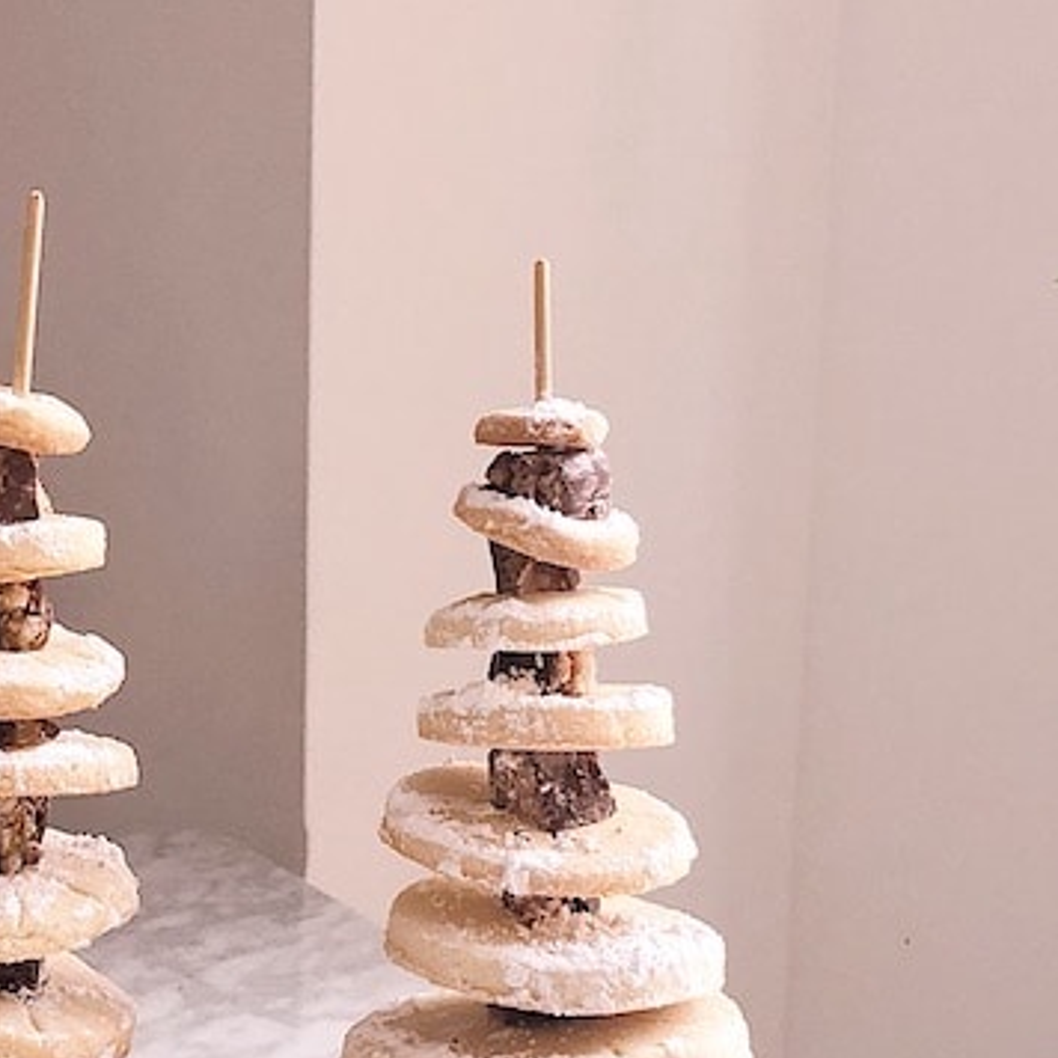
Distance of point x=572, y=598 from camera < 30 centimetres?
no

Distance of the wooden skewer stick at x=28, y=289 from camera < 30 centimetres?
no

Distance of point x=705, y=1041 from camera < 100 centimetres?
yes

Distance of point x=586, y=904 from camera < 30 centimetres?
no

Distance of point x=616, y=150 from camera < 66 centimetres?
no

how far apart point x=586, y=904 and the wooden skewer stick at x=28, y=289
around 155 millimetres

